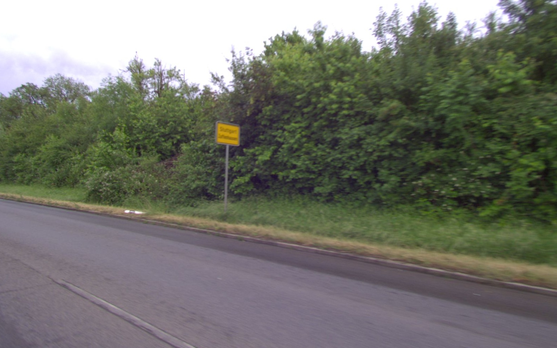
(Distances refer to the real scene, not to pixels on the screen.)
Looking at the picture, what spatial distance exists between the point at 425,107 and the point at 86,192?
15.7 meters

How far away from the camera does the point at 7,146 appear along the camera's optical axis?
1212 inches

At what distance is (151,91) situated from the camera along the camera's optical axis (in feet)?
92.0

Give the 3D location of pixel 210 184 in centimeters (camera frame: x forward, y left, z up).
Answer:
(1337, 260, -38)

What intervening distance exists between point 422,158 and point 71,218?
1092 cm

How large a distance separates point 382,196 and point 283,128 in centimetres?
401

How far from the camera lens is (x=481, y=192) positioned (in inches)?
383

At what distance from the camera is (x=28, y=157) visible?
29.8m

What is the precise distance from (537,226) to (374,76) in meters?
5.61

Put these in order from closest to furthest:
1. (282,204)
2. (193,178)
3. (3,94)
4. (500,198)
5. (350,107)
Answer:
(500,198), (350,107), (282,204), (193,178), (3,94)

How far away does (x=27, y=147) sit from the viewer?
30.5m

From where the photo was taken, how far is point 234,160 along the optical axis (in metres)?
13.2

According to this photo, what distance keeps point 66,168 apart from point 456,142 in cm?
2386

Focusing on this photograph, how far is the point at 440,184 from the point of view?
998cm

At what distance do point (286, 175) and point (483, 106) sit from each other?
6.22 metres

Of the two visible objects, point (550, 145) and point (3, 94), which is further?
point (3, 94)

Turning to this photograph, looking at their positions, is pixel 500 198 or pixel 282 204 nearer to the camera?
pixel 500 198

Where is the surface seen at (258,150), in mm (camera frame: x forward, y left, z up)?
(12719, 721, 813)

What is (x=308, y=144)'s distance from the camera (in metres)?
12.3

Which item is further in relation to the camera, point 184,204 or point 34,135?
point 34,135

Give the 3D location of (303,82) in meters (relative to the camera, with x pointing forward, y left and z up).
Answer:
(11.86, -0.83, 2.95)

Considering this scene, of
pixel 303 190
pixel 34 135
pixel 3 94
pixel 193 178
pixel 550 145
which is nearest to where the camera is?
pixel 550 145

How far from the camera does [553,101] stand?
8910 mm
